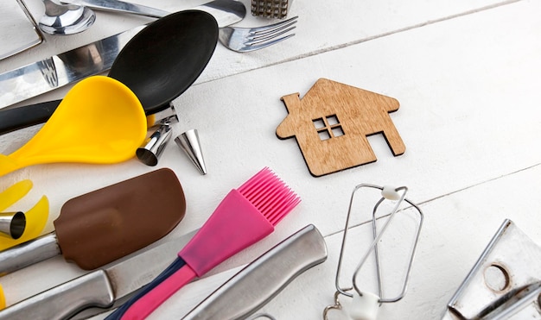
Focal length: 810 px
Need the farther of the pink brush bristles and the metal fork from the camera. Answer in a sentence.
Of the pink brush bristles and the metal fork, the one with the larger depth is the metal fork.
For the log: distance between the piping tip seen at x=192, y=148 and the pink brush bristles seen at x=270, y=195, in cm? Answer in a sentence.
The estimated distance from the pink brush bristles seen at x=270, y=195 to the piping tip seen at x=192, y=148 is 6.6 centimetres.
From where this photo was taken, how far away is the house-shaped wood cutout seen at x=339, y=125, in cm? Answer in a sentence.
In this image, the depth of the house-shaped wood cutout seen at x=339, y=125 is roughly 57.9 centimetres.
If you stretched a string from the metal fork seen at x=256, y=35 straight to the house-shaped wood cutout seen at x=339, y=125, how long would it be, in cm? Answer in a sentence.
The estimated distance from the house-shaped wood cutout seen at x=339, y=125 to the metal fork seen at x=256, y=35 is 10.5 centimetres.
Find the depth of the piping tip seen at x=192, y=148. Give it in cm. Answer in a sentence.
The z-distance from the camera to the piping tip seen at x=192, y=148 is 55.8 centimetres.
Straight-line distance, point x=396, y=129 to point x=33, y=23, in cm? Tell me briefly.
Between point x=396, y=129 and point x=33, y=23, the distance is 28.7 centimetres.
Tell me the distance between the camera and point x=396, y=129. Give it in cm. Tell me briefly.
The picture puts point x=396, y=129 at a depth of 58.0 centimetres.
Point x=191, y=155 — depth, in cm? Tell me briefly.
The range from the camera to point x=191, y=155 is 55.8 centimetres.
